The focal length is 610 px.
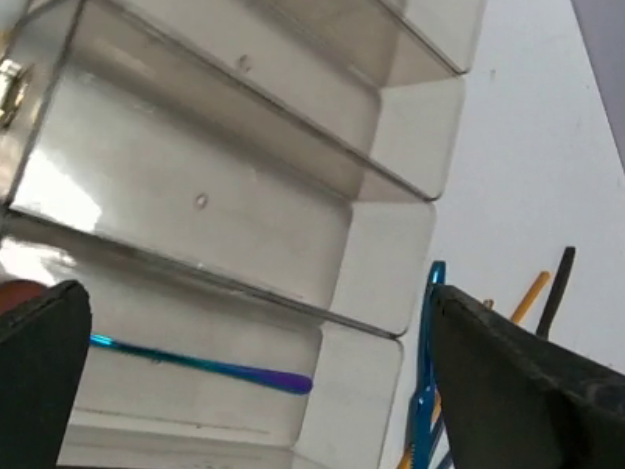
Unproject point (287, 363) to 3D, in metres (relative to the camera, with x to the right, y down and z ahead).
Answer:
(-0.015, 0.076, 0.359)

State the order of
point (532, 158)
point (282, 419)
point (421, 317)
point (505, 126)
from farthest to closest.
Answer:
point (532, 158), point (505, 126), point (421, 317), point (282, 419)

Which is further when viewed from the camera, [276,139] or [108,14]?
[276,139]

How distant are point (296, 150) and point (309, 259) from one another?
0.230 ft

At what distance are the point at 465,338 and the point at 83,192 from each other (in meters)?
0.198

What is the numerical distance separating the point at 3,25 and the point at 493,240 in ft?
1.333

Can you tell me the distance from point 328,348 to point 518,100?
0.301 metres

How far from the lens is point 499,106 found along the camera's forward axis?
51.8cm

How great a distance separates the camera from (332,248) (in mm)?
381

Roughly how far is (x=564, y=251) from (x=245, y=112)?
1.437 feet

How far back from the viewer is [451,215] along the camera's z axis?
1.554ft

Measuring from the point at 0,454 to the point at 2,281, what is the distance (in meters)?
0.158

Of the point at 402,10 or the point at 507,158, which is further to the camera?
the point at 507,158

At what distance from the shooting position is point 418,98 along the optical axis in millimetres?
388

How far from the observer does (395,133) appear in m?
0.397

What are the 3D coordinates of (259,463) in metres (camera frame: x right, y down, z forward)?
(-0.029, 0.123, 0.327)

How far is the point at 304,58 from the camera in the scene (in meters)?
0.355

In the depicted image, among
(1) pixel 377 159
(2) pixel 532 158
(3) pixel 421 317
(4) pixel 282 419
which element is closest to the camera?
(4) pixel 282 419

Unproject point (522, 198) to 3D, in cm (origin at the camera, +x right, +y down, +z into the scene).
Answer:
(18.7, -3.2, 55.5)

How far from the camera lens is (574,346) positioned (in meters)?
0.649

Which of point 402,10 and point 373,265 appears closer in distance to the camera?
point 373,265

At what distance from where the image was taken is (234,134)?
31.8 centimetres

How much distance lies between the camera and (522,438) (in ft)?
0.303
